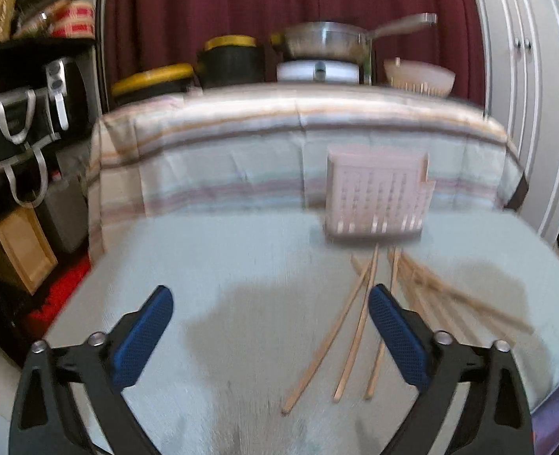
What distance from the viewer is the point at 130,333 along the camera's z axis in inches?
2.68

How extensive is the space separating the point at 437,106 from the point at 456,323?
1.725ft

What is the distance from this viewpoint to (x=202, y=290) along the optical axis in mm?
313

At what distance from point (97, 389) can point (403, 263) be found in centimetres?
38.6

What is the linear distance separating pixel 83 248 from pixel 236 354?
0.758 metres

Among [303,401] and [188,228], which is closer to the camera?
[303,401]

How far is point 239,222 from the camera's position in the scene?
460 mm

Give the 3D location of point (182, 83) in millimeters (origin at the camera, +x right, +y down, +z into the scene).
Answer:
(-300, -451, 619)

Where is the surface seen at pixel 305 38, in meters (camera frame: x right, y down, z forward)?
(0.071, -0.483, 0.482)

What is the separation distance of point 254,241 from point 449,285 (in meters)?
0.325

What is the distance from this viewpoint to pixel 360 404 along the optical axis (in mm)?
175

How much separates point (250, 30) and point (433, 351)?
1.136 m

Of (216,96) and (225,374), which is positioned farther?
(216,96)

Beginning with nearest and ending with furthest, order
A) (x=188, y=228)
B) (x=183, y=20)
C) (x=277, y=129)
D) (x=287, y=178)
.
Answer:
(x=188, y=228), (x=277, y=129), (x=287, y=178), (x=183, y=20)

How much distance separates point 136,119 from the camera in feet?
1.733

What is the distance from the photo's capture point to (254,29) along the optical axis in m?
0.765

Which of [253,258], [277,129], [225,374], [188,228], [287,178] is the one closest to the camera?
[225,374]

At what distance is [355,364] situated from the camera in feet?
0.704

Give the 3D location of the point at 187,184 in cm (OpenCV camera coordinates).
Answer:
(-23.3, -10.8, 57.5)

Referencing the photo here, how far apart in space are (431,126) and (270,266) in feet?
1.609

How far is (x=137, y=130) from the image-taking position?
1.743 ft

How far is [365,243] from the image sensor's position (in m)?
0.386

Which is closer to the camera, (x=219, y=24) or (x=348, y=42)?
(x=348, y=42)
